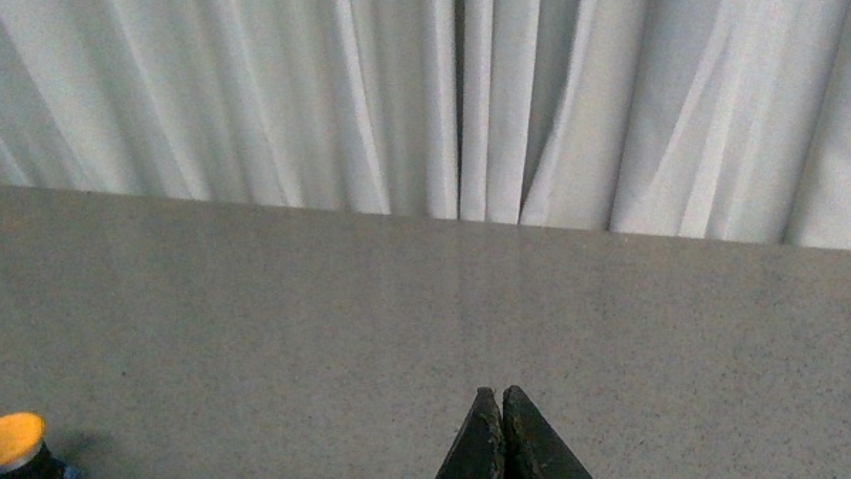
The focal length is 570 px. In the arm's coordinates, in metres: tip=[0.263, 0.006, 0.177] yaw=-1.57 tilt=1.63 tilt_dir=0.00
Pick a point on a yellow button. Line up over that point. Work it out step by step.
Yellow button: at (22, 439)
Spot straight below the gripper: below the picture
Offset right in the picture: about -0.255 m
Offset up in the picture: about 0.158 m
Picture right, in the arm's axes = (cos(yaw), sin(yaw)) = (cos(-1.57), sin(-1.57)) = (0.001, -1.000)
Picture up, in the arm's axes = (-sin(yaw), cos(yaw)) = (1.000, 0.001)
Move = offset right * picture right + offset up * picture up = -0.255 * (0.001, -1.000) + 0.158 * (1.000, 0.001) = (0.158, 0.255) m
New position = tip + move = (0.263, 0.006) + (0.158, 0.255) = (0.421, 0.261) m
Distance to move = sqrt(0.158^2 + 0.255^2) = 0.300 m
Lined up already (within 0.02 m)? 0.300 >= 0.02, so no
